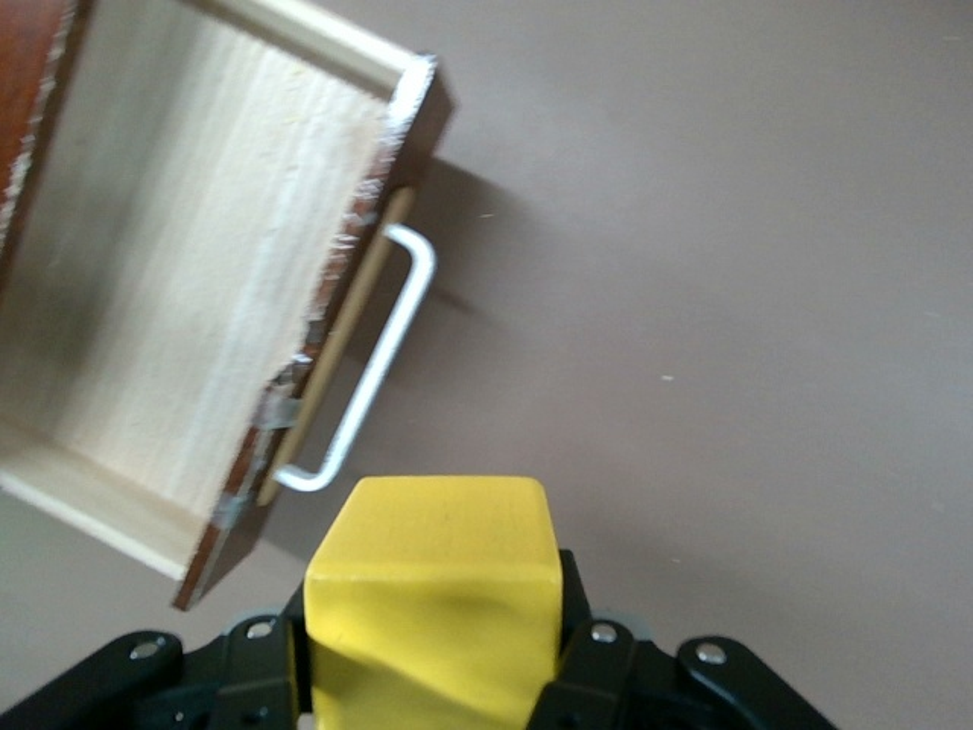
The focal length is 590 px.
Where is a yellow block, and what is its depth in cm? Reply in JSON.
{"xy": [434, 577], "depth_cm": 10.9}
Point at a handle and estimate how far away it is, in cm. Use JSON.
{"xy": [400, 234], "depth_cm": 32.5}
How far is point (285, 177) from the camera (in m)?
0.356
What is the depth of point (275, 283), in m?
0.365
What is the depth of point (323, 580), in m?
0.110
